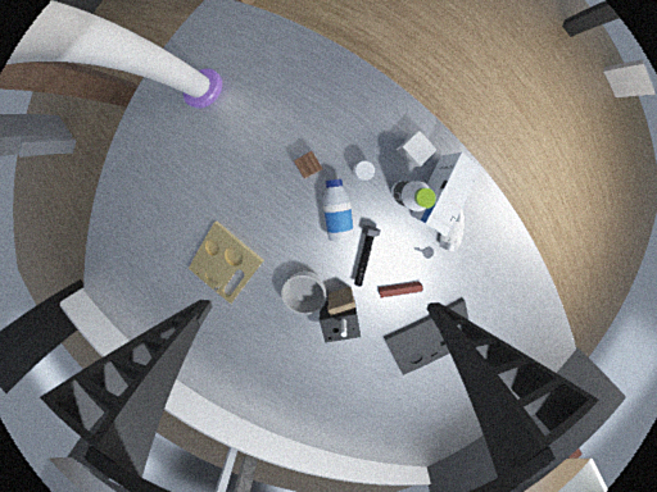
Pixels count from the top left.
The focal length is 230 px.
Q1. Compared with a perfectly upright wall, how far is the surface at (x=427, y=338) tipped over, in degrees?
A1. roughly 90 degrees

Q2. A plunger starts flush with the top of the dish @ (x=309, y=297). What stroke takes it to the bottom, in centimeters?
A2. roughly 3.6 cm

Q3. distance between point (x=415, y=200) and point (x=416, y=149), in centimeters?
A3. roughly 10.8 cm

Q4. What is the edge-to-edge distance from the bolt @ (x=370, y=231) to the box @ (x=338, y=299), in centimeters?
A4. roughly 1.2 cm

